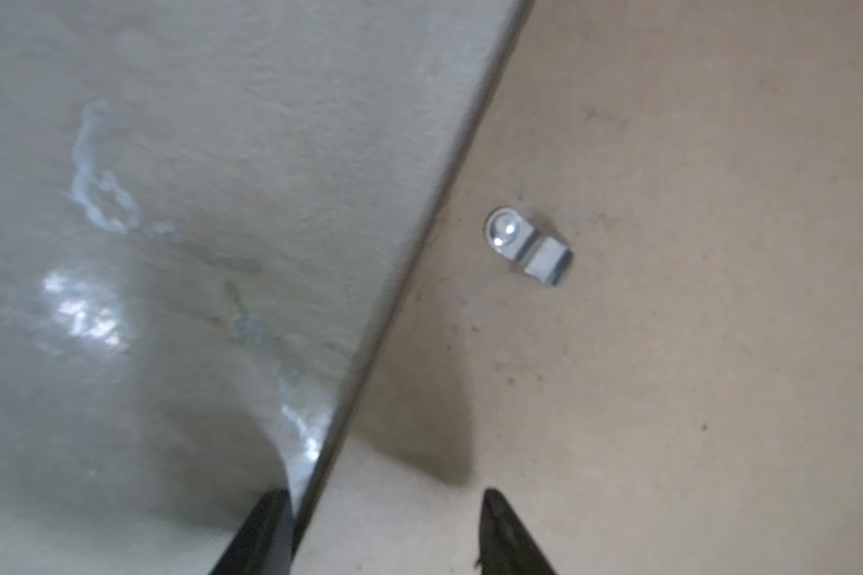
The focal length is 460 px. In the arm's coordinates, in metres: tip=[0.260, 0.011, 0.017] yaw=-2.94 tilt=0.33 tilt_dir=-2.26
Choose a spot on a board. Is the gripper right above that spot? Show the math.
Board: pixel (748, 141)
Spot straight below the gripper: (370, 493)
Offset right in the picture ≈ 0.084 m
Offset up in the picture ≈ 0.070 m
Picture right, in the arm's axes = (cos(yaw), sin(yaw)) = (cos(-2.94), sin(-2.94)) = (-0.980, -0.200)
Picture up, in the arm's axes = (-sin(yaw), cos(yaw)) = (0.200, -0.980)
Move = offset right * picture right + offset up * picture up = 0.084 * (-0.980, -0.200) + 0.070 * (0.200, -0.980) = (-0.068, -0.085) m
Goal = tip + move = (0.260, 0.011) + (-0.068, -0.085) = (0.192, -0.074) m
Distance to move = sqrt((-0.068)^2 + (-0.085)^2) = 0.109 m
Lined up (within 0.02 m)? 0.109 >= 0.02, so no
